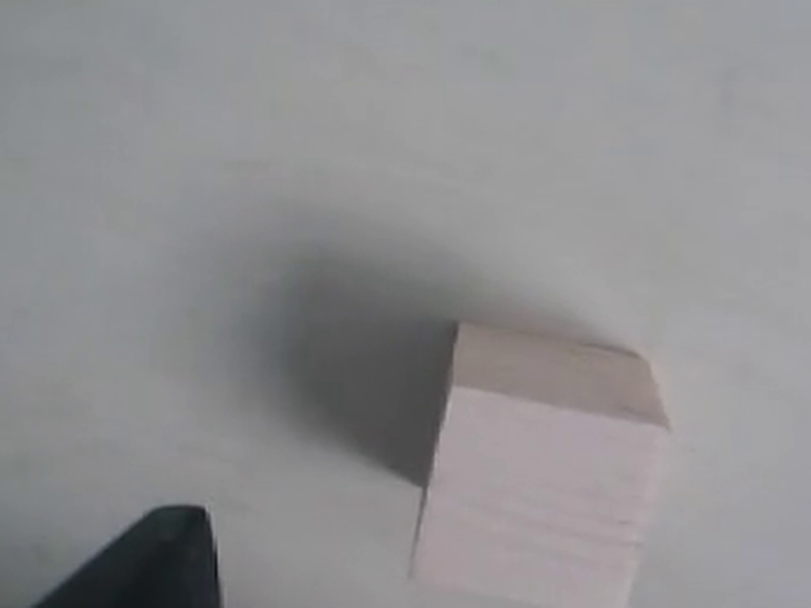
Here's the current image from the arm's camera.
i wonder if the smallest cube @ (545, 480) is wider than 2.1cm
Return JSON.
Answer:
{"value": true}
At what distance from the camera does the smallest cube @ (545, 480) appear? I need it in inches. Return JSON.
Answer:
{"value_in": 8.2}
